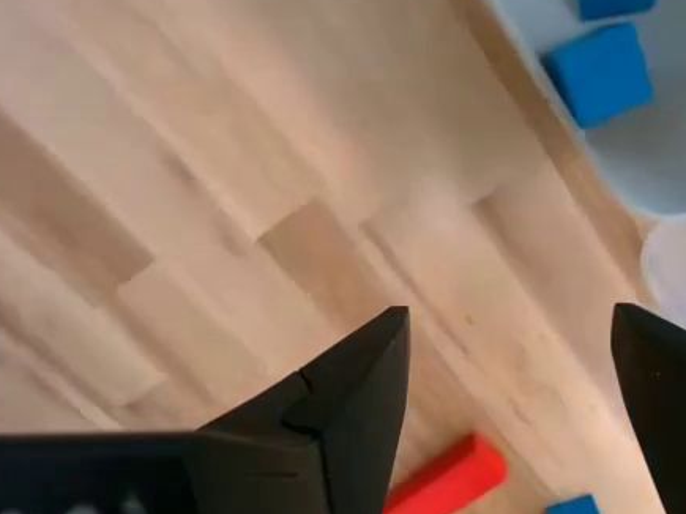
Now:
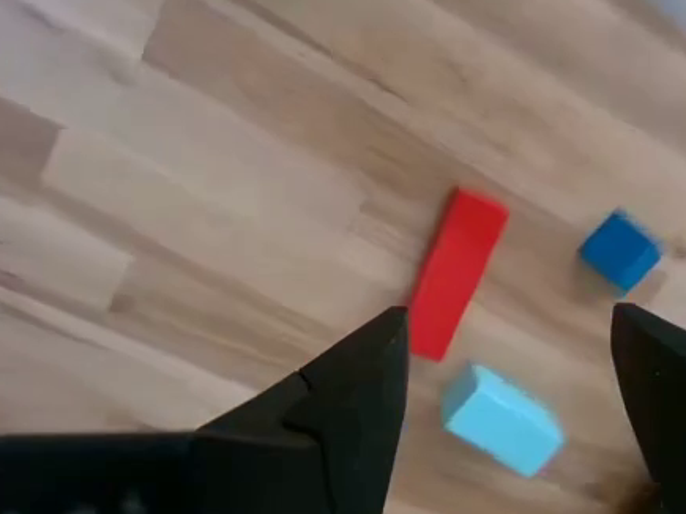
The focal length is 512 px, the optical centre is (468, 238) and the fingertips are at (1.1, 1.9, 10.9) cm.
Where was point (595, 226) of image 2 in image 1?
[567, 498]
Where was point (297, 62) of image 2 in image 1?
[391, 294]
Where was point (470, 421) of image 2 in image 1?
out of view
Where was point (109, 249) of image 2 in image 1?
[146, 364]
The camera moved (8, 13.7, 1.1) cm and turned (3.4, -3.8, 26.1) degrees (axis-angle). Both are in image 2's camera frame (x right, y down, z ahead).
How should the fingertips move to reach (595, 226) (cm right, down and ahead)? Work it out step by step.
Match in image 1: (567, 498)
Lens distortion: small
Without the rotation = (567, 498) rotated by (-3.4, 3.8, -26.1) degrees = (723, 460)
Parallax in y = 460 − 226 = 234 px
Pixels from centre = 460 − 238 = 222 px
Depth = (focal length × move down − pixels from centre × move ahead) / parallax = (512 × 13.7 − 222 × 1.1) / 234 = (7014.4 − 244.2) / 234 = 6770.2 / 234 = 28.9 cm
Right of the camera = (x − centre x) × depth / focal length = (595 − 468) × 28.9 / 512 = 7.2 cm
Down from the camera = (y − centre y) × depth / focal length = (226 − 238) × 28.9 / 512 = -0.7 cm
Offset = (right, down, depth) − fingertips = (7.2, -0.7, 28.9) − (1.1, 1.9, 10.9) = (6.1, -2.6, 18.0) cm
If I closed now, would that point be between the fingertips? no
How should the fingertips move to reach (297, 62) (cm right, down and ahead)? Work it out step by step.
Match in image 1: (391, 294)
Lens distortion: small
Without the rotation = (391, 294) rotated by (-3.4, 3.8, -26.1) degrees = (463, 344)
Parallax in y = 344 − 62 = 282 px
Pixels from centre = 344 − 238 = 106 px
Depth = (focal length × move down − pixels from centre × move ahead) / parallax = (512 × 13.7 − 106 × 1.1) / 282 = (7014.4 − 116.6) / 282 = 6897.8 / 282 = 24.5 cm
Right of the camera = (x − centre x) × depth / focal length = (297 − 468) × 24.5 / 512 = -8.2 cm
Down from the camera = (y − centre y) × depth / focal length = (62 − 238) × 24.5 / 512 = -8.4 cm
Offset = (right, down, depth) − fingertips = (-8.2, -8.4, 24.5) − (1.1, 1.9, 10.9) = (-9.3, -10.3, 13.6) cm
If I closed now, would that point be between the fingertips? no
